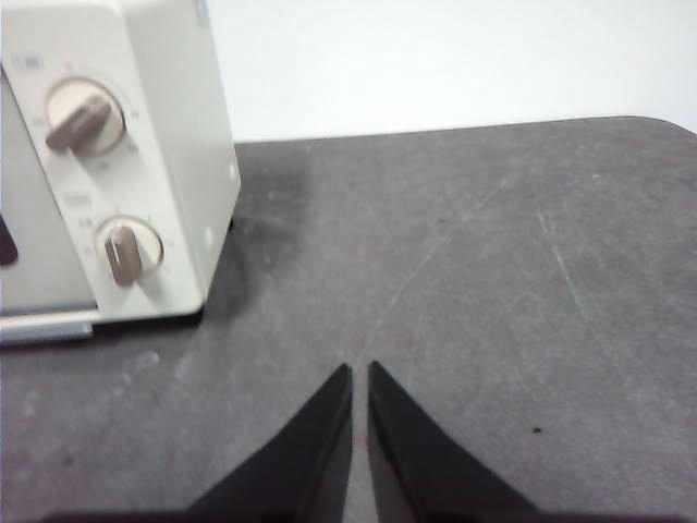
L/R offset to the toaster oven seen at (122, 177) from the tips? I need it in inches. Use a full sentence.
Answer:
The left-right offset of the toaster oven seen at (122, 177) with respect to the end effector is 5.0 in to the left.
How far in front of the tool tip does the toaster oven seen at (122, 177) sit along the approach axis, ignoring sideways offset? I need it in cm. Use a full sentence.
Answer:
Counting only the direction the gripper points, the toaster oven seen at (122, 177) is ahead of the jaw tips by 15.9 cm.
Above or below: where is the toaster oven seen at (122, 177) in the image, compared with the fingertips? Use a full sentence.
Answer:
The toaster oven seen at (122, 177) appears above the fingertips in the image.
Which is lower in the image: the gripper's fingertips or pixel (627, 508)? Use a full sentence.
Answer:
Pixel (627, 508) is lower in the image.
